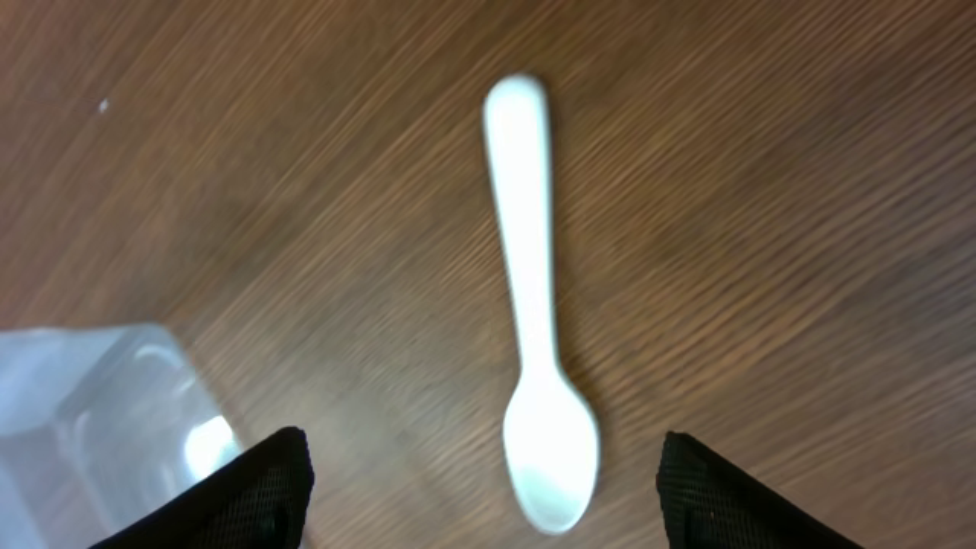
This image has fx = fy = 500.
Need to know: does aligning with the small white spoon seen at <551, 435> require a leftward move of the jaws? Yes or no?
No.
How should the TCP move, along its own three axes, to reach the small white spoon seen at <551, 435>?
Right by 24 millimeters; down by 58 millimeters; forward by 68 millimeters.
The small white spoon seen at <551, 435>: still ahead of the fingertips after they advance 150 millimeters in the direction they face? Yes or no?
No.
